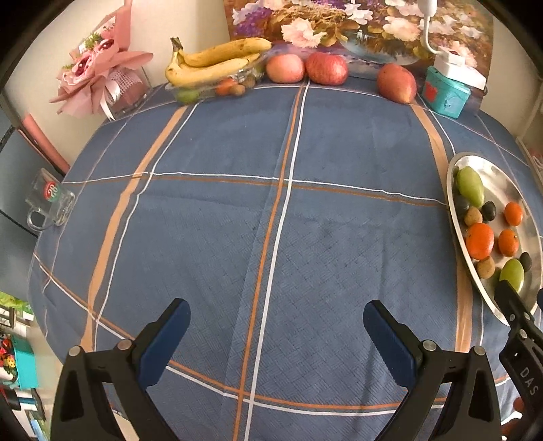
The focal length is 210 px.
Of the two, the spot at (155, 217) and the spot at (326, 373), the farther is the spot at (155, 217).
Of the two, the spot at (194, 262) and the spot at (115, 233), the farther is the spot at (115, 233).
Of the two, the spot at (290, 250) and the spot at (341, 80), the farther is the spot at (341, 80).
In this image, the depth of the spot at (164, 94) is roughly 14.8 inches.
Between the spot at (194, 262) and the spot at (326, 373), the distance is 6.0 inches.
From the spot at (115, 233) to the spot at (164, 94) it is 15.6 inches.
The direct distance between the spot at (290, 250) and the spot at (155, 217) works out to 6.3 inches.
